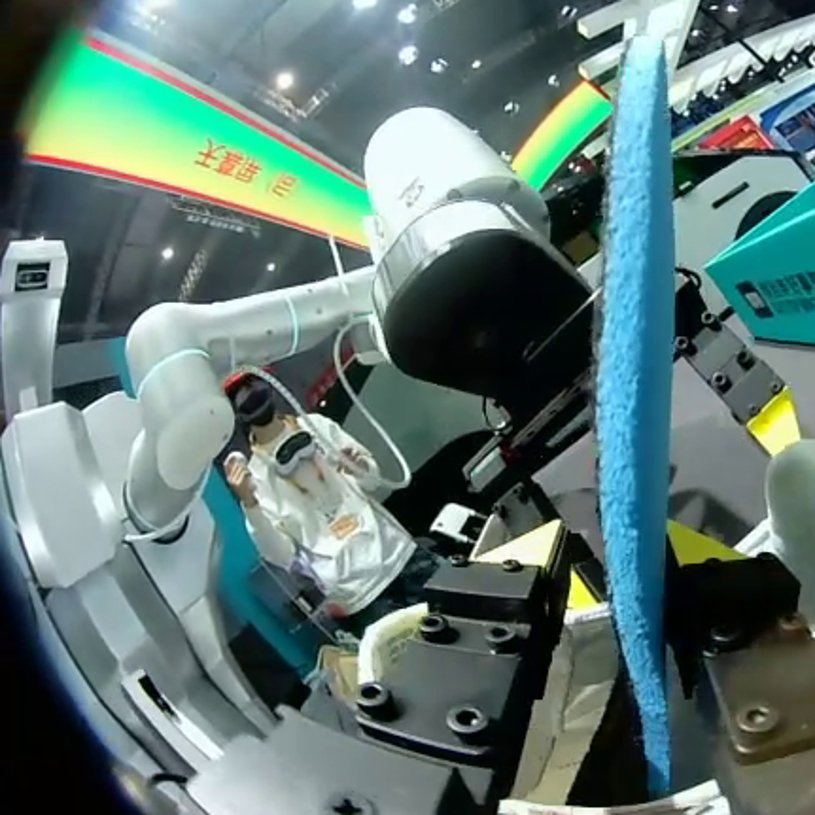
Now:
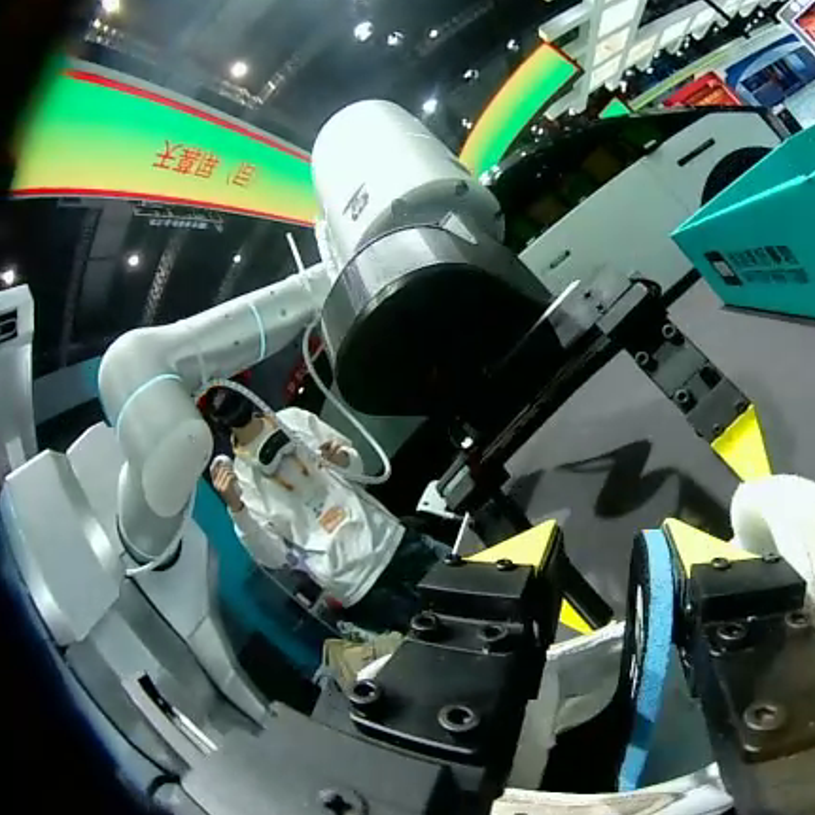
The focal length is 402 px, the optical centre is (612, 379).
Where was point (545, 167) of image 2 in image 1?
[581, 204]
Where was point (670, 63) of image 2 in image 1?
[706, 106]
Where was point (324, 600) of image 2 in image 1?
[326, 607]
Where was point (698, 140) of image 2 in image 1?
[733, 183]
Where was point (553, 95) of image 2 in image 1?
[591, 133]
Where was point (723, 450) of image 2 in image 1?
[758, 432]
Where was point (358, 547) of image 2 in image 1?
[367, 557]
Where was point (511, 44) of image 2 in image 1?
[552, 80]
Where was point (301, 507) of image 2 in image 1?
[313, 512]
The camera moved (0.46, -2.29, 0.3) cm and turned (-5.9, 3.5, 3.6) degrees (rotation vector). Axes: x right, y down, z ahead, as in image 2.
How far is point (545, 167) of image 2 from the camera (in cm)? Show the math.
In image 1: (581, 204)
Lens distortion: too large to triangulate
Estimated depth ~ 237.4 cm
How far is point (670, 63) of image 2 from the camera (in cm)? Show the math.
In image 1: (706, 106)
Lens distortion: too large to triangulate
Estimated depth ~ 573.5 cm
